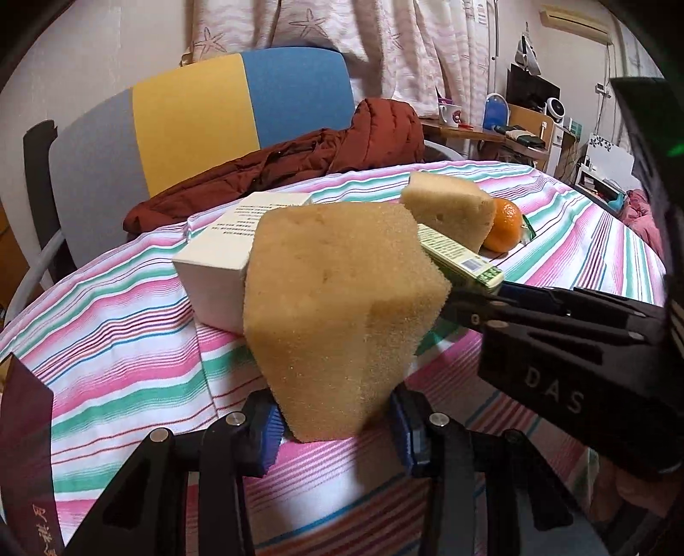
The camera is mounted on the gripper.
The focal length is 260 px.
Q: Distance to the point at (x=151, y=160) exceeds distance to the point at (x=373, y=363) by how much? Report lengths in metres.
A: 0.472 metres
Q: How far is the point at (x=337, y=339) from where the picture was taken? Report lengths in metres.
A: 0.065 metres
Q: Need the farther of the point at (x=234, y=214) and the point at (x=336, y=146) from the camera.
A: The point at (x=336, y=146)
Q: Can you tell how far the point at (x=354, y=306) is from the camera? Report lengths in metres.
A: 0.061 metres
Q: How far does the point at (x=478, y=151) lie from the point of view of this shot? Report lengths in metres.
A: 1.047 metres
